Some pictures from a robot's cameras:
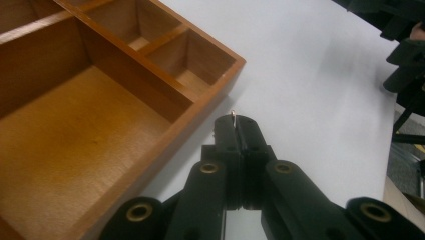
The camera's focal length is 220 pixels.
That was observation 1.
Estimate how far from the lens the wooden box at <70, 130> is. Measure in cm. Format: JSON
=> {"answer_cm": 16.9}
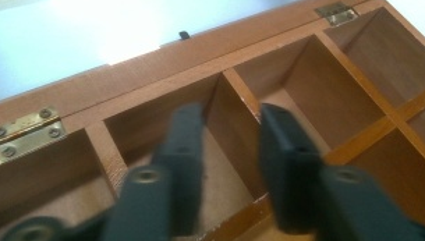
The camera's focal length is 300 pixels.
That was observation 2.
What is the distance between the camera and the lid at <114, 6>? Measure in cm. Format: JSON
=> {"answer_cm": 21.1}
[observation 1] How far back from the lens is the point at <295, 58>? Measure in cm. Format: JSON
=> {"answer_cm": 29.7}
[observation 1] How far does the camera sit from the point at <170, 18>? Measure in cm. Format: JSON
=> {"answer_cm": 19.8}
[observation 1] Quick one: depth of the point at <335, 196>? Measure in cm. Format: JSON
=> {"answer_cm": 20.4}
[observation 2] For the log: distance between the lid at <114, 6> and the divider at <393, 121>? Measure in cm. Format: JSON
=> {"answer_cm": 18.9}
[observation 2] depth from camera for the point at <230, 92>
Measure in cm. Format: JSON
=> {"answer_cm": 14.1}
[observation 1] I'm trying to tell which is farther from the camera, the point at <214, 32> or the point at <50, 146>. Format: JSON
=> {"answer": "point at <214, 32>"}
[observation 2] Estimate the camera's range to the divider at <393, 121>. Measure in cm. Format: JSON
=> {"answer_cm": 15.0}
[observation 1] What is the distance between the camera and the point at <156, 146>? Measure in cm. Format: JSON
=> {"answer_cm": 13.0}
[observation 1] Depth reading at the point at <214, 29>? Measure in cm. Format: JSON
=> {"answer_cm": 28.3}
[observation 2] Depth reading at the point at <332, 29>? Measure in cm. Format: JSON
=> {"answer_cm": 17.5}
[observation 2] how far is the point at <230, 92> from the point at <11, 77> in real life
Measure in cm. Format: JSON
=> {"answer_cm": 13.0}
